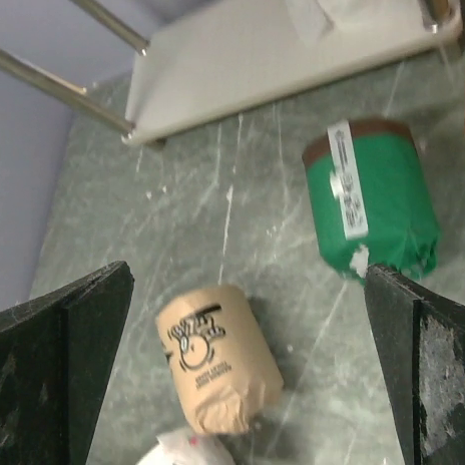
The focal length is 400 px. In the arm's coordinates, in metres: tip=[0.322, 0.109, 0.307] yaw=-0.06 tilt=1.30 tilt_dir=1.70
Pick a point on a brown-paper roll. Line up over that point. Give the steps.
Brown-paper roll: at (227, 377)
Spot straight below the gripper: (431, 329)
Offset right in the image ≈ -0.172 m
Offset up in the image ≈ -0.043 m
Image right, in the arm's axes = (cos(yaw), sin(yaw)) = (cos(-0.06), sin(-0.06)) = (0.998, -0.060)
Image up, in the arm's axes = (-sin(yaw), cos(yaw)) = (0.060, 0.998)
Move = offset right * image right + offset up * image up = -0.172 * (0.998, -0.060) + (-0.043) * (0.060, 0.998) = (-0.174, -0.033) m
New position = tip + move = (0.322, 0.109) + (-0.174, -0.033) = (0.148, 0.076) m
Length of the move = sqrt((-0.174)^2 + (-0.033)^2) = 0.177 m
Lined up to begin with (within 0.02 m)? 0.177 >= 0.02, so no
